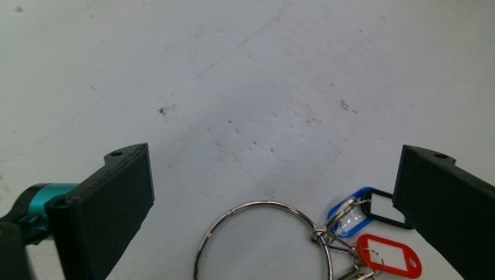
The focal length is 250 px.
Can you measure the spot at pixel x=397, y=107 to the spot at pixel x=399, y=181?
A) 0.091 metres
B) 0.227 metres
C) 0.360 metres
D) 0.144 metres
D)
Find the distance between the spot at pixel x=479, y=220 and the camera.
A) 0.064 metres
B) 0.121 metres
A)
At what distance from the camera does the spot at pixel x=399, y=181 appear?
A) 0.056 metres
B) 0.093 metres
B)
Measure the spot at pixel x=386, y=203 to the spot at pixel x=479, y=220, straight line.
A) 0.257 metres
B) 0.129 metres
B)
what is distance between the spot at pixel x=213, y=245 and the spot at pixel x=468, y=32
A) 1.229 metres
B) 0.615 metres
C) 0.307 metres
D) 0.154 metres
C)
